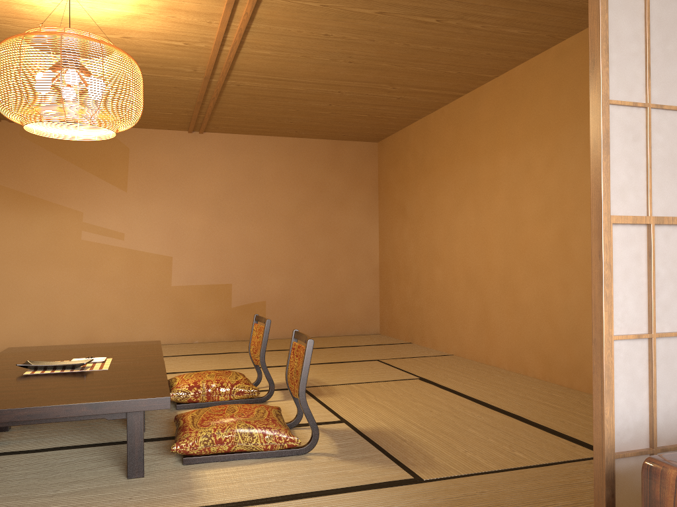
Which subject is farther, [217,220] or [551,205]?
[217,220]

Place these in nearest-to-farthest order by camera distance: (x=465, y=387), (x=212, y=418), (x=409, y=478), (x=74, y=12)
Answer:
(x=409, y=478) < (x=212, y=418) < (x=74, y=12) < (x=465, y=387)

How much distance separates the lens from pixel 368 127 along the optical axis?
682 centimetres

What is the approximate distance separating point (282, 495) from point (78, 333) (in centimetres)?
503

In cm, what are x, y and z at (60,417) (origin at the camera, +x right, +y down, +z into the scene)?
(-109, 60, 229)

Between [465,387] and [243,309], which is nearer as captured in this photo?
[465,387]

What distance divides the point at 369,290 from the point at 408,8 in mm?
4381

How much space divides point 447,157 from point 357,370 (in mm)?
2349

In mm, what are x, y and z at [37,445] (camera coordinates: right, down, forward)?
(-1513, 909, 2945)

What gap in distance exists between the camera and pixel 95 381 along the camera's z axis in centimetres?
275

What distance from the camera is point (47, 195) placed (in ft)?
21.1

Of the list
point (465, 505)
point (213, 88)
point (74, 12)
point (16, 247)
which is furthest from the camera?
point (16, 247)

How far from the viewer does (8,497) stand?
7.49 feet

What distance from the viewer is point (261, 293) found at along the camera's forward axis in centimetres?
716

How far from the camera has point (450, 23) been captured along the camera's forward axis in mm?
3900

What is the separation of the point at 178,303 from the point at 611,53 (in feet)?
17.4

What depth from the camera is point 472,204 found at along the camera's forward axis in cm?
543

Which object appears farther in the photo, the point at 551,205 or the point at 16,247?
the point at 16,247

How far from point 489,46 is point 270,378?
2.87 meters

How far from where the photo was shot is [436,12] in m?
3.72

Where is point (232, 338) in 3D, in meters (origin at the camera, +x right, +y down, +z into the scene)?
(-1.28, 0.88, 7.05)

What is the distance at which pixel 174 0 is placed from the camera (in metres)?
3.53

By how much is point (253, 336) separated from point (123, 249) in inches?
124
